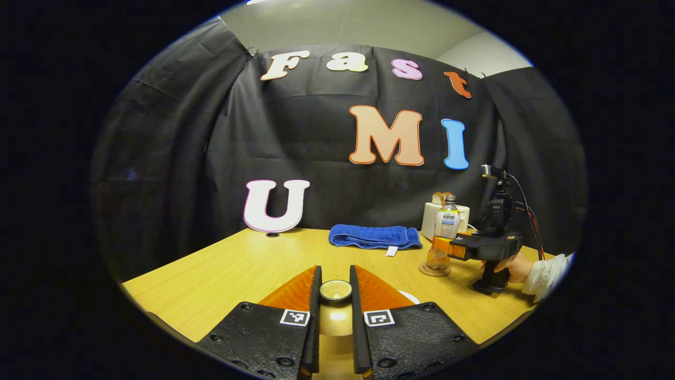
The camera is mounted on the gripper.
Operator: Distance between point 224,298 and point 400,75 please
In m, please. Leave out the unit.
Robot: 1.335
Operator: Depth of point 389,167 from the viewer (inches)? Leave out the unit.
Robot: 31.7
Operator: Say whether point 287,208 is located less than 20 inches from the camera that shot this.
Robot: No.
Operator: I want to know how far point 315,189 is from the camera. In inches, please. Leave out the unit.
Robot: 34.1
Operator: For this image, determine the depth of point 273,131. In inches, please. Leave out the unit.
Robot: 33.3
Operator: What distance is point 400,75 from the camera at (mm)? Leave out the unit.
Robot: 758
